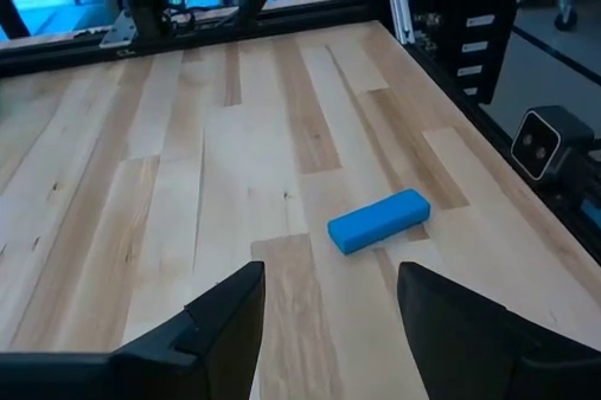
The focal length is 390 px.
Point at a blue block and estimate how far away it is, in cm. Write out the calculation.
Pixel: (373, 223)
Edge pixels: (372, 203), (387, 237)
Size in the image = √((387 - 372)² + (237 - 203)²) = 37 px
Physical size ≈ 2.8 cm
Distance = focal length × physical size / size in the image = 390 × 2.8 / 37 = 29.5 cm
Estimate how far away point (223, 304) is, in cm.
7.8
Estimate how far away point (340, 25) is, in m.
0.62
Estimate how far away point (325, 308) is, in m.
0.25
